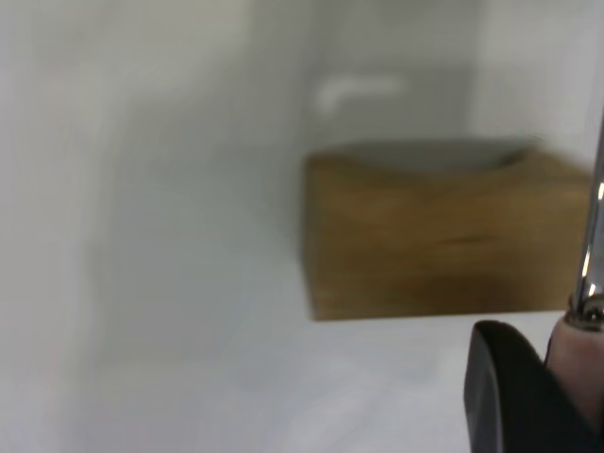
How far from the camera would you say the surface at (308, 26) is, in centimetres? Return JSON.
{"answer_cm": 14.8}
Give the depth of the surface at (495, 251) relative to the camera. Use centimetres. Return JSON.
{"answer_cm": 14.0}
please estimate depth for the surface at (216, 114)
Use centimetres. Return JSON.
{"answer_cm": 15.3}
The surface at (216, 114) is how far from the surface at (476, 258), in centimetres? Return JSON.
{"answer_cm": 7.6}
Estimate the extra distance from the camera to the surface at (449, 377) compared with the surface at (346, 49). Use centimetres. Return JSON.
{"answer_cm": 4.3}
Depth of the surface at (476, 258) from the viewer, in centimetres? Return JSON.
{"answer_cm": 14.0}
